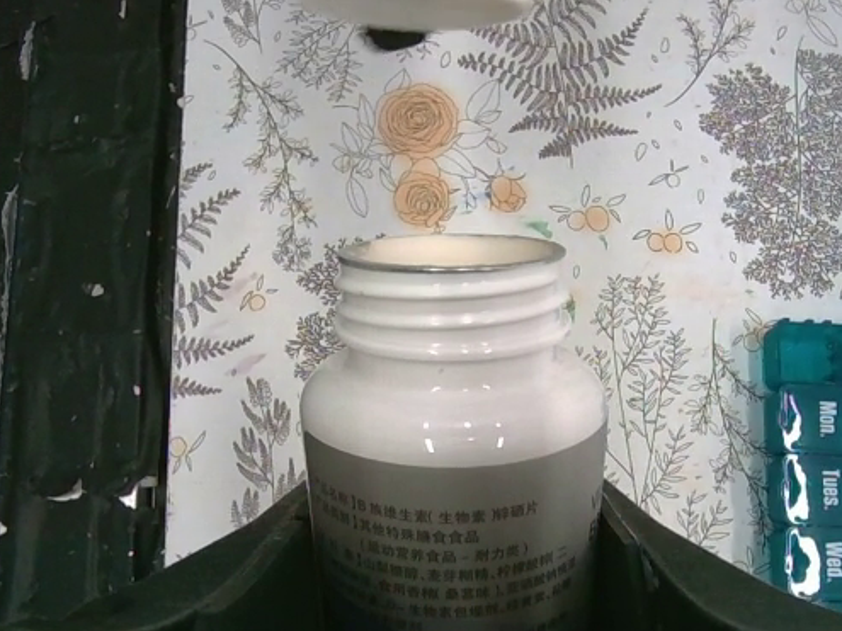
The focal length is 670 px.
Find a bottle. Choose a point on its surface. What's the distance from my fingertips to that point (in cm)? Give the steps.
Where the fingertips would meet: pixel (458, 484), depth ≈ 14.9 cm
Bottle: pixel (455, 429), depth ≈ 9.0 cm
Ahead = object depth − fingertip depth = 9.0 − 14.9 = -5.9 cm
Right of the fingertips ≈ 0.0 cm
Down from the fingertips ≈ -1.5 cm
Straight-line distance = √(ahead² + right² + down²) = √((-5.9)² + 0.0² + (-1.5)²) = 6.1 cm
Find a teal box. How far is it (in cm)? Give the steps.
Pixel: (825, 492)
Opposite edges: (823, 456), (823, 526)
Apparent size = 526 − 456 = 70 px
True size ≈ 2.8 cm
Distance from the camera = focal length × true size ÷ apparent size = 670 × 2.8 ÷ 70 = 26.8 cm
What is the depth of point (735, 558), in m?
0.284
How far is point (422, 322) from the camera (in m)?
0.088
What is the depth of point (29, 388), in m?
0.298
